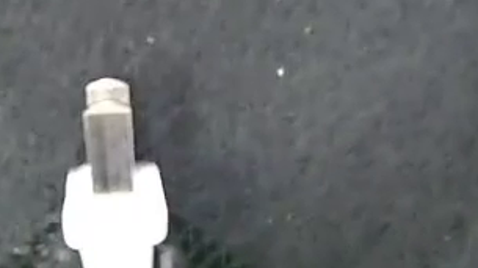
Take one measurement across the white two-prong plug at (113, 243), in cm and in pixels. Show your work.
True span ≈ 1.5 cm
Opposite edges: (66, 243), (160, 243)
Apparent span = 160 - 66 = 94 px
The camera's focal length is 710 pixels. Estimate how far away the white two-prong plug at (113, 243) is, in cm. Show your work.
Distance from the camera = focal length * true span / apparent span = 710 * 1.5 / 94 = 11.3 cm
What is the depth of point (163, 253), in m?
0.12
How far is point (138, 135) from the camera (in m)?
0.12
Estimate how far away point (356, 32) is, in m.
0.11
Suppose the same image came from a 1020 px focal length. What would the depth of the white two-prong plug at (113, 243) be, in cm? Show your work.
Distance from the camera = focal length * true span / apparent span = 1020 * 1.5 / 94 = 16.3 cm
